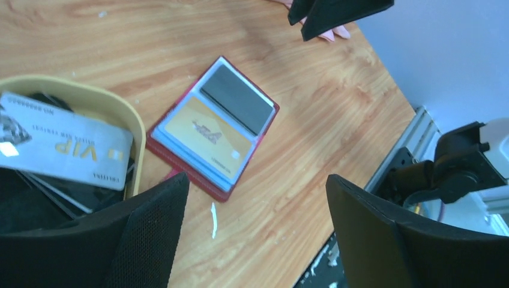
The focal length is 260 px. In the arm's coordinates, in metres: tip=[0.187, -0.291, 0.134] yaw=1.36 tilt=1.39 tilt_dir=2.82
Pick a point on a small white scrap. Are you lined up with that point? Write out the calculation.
Small white scrap: pixel (212, 208)
Where the gripper would land if lowered straight down: (190, 217)
Gap right in the image ≈ 0.022 m
Gap up in the image ≈ 0.012 m
Image right, in the arm's axes = (cos(yaw), sin(yaw)) = (cos(1.36), sin(1.36)) = (0.209, 0.978)
Image up, in the arm's axes = (-sin(yaw), cos(yaw)) = (-0.978, 0.209)
Move = gap right × image right + gap up × image up = 0.022 × (0.209, 0.978) + 0.012 × (-0.978, 0.209) = (-0.007, 0.024) m
New position = tip + move = (0.187, -0.291) + (-0.007, 0.024) = (0.180, -0.267) m
Length of the move = √((-0.007)² + 0.024²) = 0.025 m
Lined up (within 0.02 m)? 0.025 ≥ 0.02, so no
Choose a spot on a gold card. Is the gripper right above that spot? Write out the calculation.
Gold card: pixel (197, 126)
Where the gripper would land if lowered straight down: (190, 217)
Gap right in the image ≈ -0.011 m (measured parallel to the ground, though from here the point appears right of the landing spot)
Gap up in the image ≈ 0.089 m
Image right, in the arm's axes = (cos(yaw), sin(yaw)) = (cos(1.36), sin(1.36)) = (0.209, 0.978)
Image up, in the arm's axes = (-sin(yaw), cos(yaw)) = (-0.978, 0.209)
Move = gap right × image right + gap up × image up = -0.011 × (0.209, 0.978) + 0.089 × (-0.978, 0.209) = (-0.089, 0.008) m
New position = tip + move = (0.187, -0.291) + (-0.089, 0.008) = (0.098, -0.283) m
Length of the move = √((-0.089)² + 0.008²) = 0.089 m
Lined up (within 0.02 m)? 0.089 ≥ 0.02, so no
